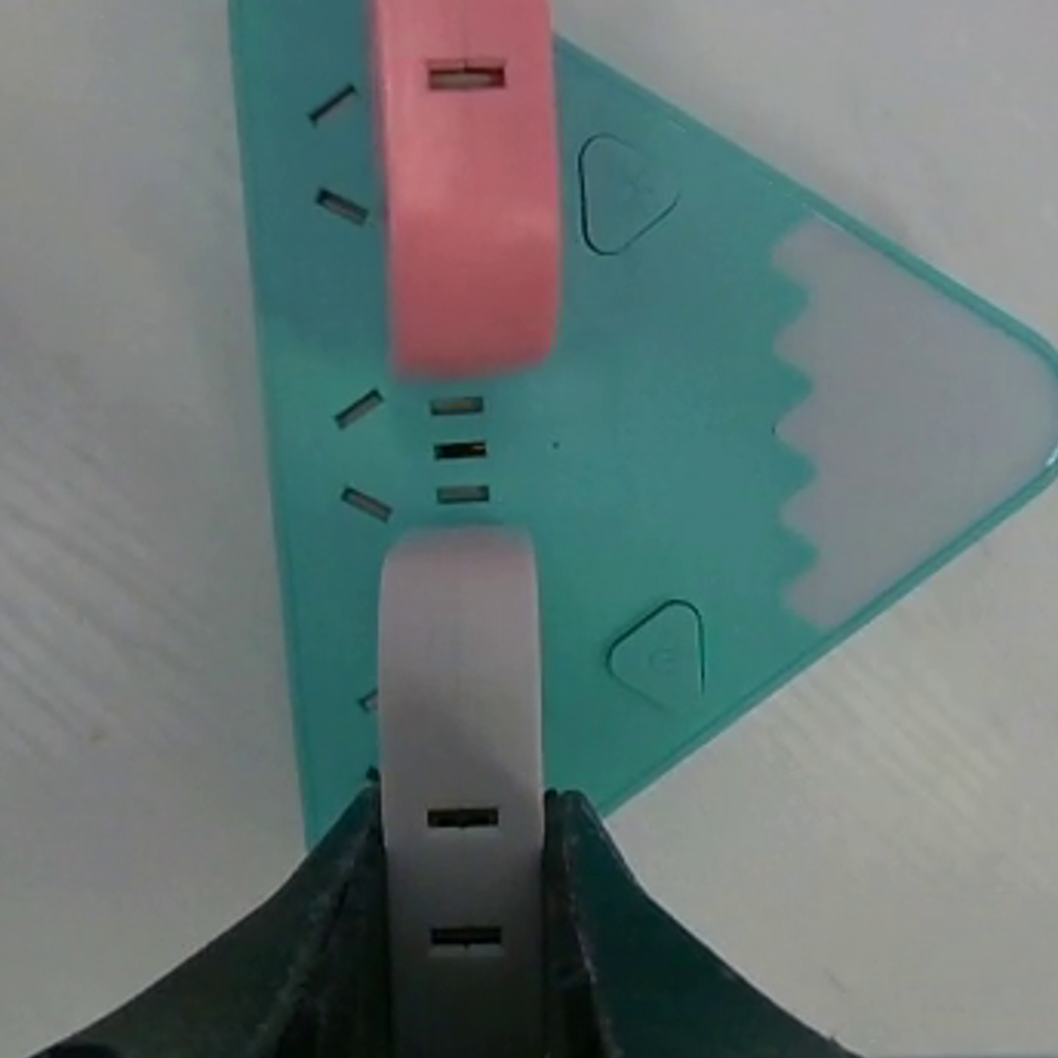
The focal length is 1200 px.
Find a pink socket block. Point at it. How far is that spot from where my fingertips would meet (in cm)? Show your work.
Where the fingertips would meet: pixel (479, 808), depth ≈ 14.8 cm
Pink socket block: pixel (459, 13), depth ≈ 11.1 cm
Forward = object depth − fingertip depth = 11.1 − 14.8 = -3.7 cm
Right of the fingertips ≈ 0.0 cm
Down from the fingertips ≈ -8.0 cm
Straight-line distance = √(forward² + right² + down²) = √((-3.7)² + 0.0² + (-8.0)²) = 8.8 cm
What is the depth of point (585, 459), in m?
0.17
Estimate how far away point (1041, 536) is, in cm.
22.0
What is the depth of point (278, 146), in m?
0.15
